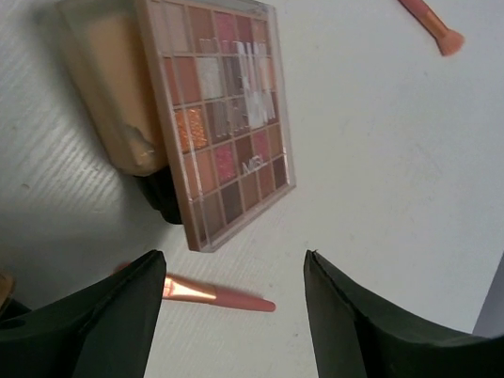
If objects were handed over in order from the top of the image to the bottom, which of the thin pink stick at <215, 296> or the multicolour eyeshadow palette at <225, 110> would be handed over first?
The multicolour eyeshadow palette

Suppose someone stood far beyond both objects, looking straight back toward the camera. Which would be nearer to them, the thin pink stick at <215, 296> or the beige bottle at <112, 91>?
The thin pink stick

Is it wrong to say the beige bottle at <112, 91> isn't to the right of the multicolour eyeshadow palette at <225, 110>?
No

